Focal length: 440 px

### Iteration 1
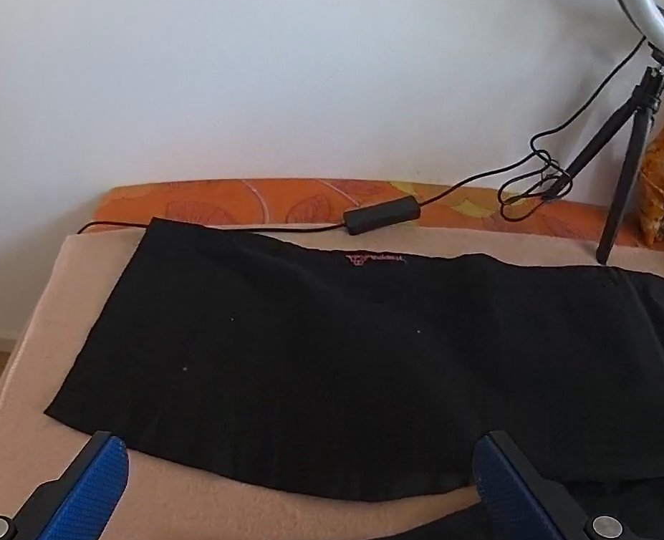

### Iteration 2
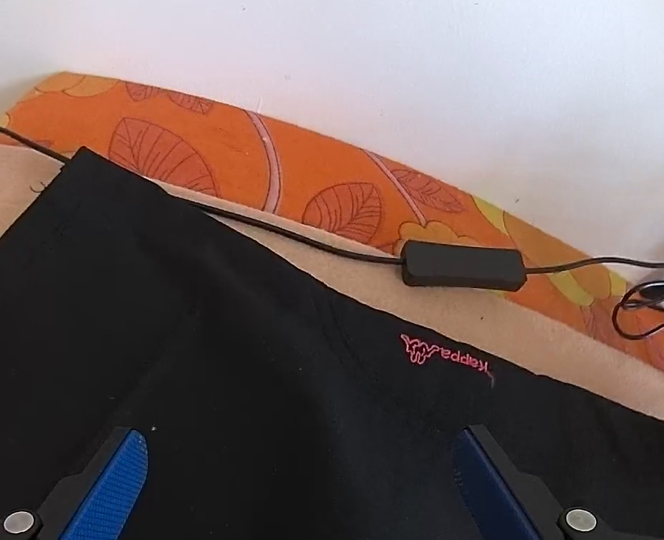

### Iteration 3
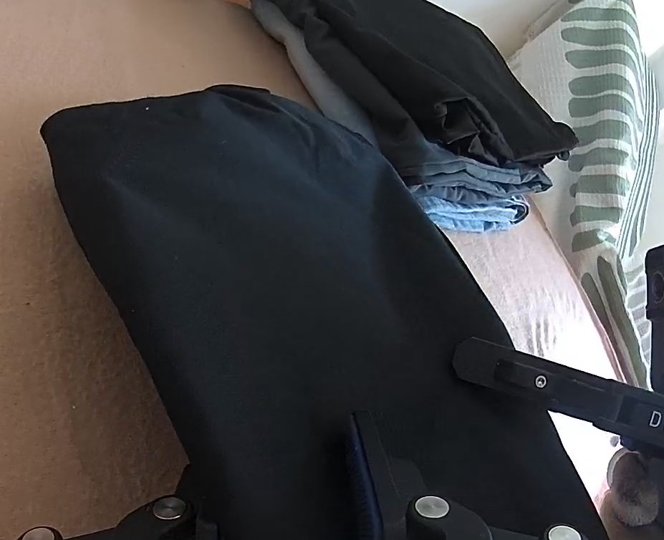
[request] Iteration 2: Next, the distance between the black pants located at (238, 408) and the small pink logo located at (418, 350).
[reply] 3.4 inches
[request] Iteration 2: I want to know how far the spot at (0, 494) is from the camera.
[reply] 4.1 inches
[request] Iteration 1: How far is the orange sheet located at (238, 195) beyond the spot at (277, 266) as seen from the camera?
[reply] 3.8 inches
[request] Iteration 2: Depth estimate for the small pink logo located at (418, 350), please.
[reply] 7.6 inches
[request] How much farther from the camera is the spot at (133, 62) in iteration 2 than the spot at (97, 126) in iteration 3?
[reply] 4.7 inches
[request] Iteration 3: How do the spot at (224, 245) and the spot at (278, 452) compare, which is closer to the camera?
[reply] the spot at (278, 452)
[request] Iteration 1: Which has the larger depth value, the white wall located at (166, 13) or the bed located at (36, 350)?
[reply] the white wall
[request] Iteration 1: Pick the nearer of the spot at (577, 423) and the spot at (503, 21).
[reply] the spot at (577, 423)
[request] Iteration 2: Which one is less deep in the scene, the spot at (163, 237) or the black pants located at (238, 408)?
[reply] the black pants located at (238, 408)
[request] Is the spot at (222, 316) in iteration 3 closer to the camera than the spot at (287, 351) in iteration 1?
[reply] yes
